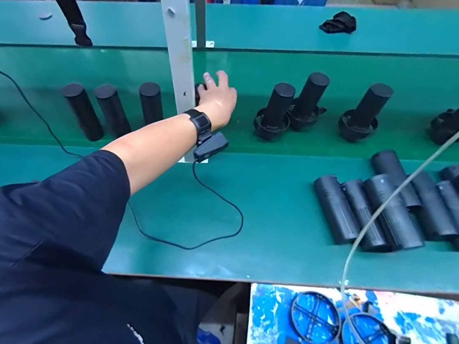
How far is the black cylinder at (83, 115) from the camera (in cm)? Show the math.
Endpoints: (70, 83), (99, 139)
Physical size ≈ 17.5 cm
Size in pixels = √((99 - 70)² + (139 - 83)²) = 63 px
Focal length ≈ 250 px
Distance = focal length × physical size / size in pixels = 250 × 17.5 / 63 = 69.4 cm
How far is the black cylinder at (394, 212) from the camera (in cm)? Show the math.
Endpoints: (374, 175), (409, 248)
Physical size ≈ 17.7 cm
Size in pixels = √((409 - 374)² + (248 - 175)²) = 81 px
Distance = focal length × physical size / size in pixels = 250 × 17.7 / 81 = 54.6 cm
